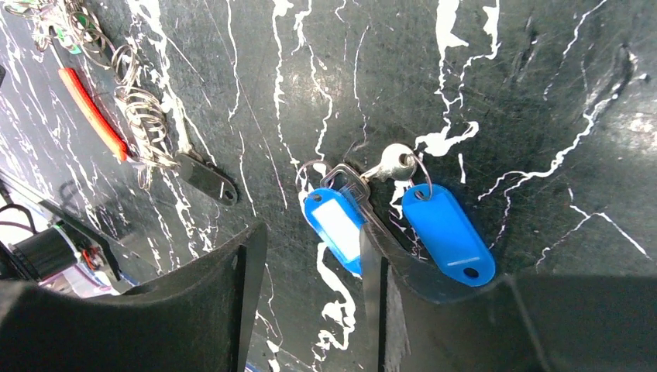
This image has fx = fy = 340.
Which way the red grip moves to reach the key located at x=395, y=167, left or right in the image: right.
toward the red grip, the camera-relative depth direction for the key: farther
